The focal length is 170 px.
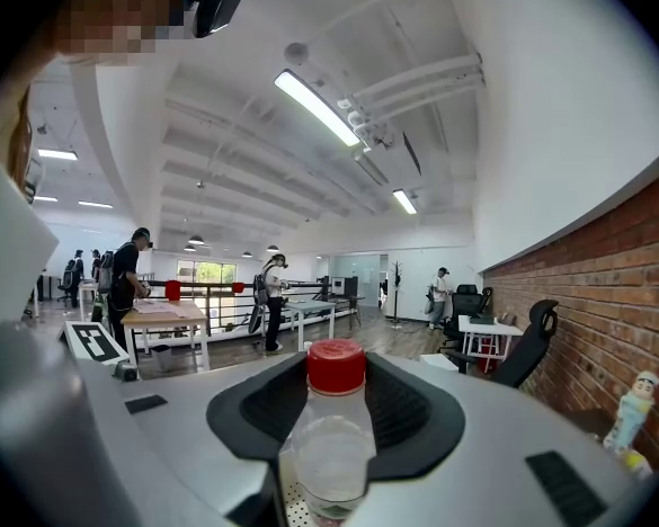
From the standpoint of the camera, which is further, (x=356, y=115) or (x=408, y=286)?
(x=408, y=286)

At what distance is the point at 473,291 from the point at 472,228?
2.272m

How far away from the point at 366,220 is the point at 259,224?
376.4cm

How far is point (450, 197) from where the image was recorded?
335.2 centimetres

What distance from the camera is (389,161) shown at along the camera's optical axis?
81.58 inches

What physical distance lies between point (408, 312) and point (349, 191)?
3682 millimetres

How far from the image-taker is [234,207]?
494.0cm

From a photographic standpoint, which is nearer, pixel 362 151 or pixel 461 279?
pixel 362 151

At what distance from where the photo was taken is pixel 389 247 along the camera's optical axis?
5023mm

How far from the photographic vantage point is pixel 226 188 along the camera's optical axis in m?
3.933

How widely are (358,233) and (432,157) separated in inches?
139.98

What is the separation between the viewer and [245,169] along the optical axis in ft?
10.727

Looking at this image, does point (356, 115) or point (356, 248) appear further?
point (356, 248)

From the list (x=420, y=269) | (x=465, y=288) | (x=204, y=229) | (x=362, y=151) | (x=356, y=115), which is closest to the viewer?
(x=356, y=115)

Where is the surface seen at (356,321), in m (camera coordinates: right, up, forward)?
(0.758, -1.640, 4.588)

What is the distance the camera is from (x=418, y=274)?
4.397 meters

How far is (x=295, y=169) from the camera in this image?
11.808 ft

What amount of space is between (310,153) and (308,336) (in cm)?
361.3

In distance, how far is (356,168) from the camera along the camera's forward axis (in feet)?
10.907

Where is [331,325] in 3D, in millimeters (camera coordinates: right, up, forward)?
(35, -1111, 2896)

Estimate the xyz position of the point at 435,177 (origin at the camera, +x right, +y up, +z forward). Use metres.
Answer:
(2.060, 1.721, 2.807)

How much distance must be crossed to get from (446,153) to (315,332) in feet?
13.742

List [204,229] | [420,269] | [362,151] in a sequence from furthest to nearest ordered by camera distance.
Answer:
[204,229] → [420,269] → [362,151]
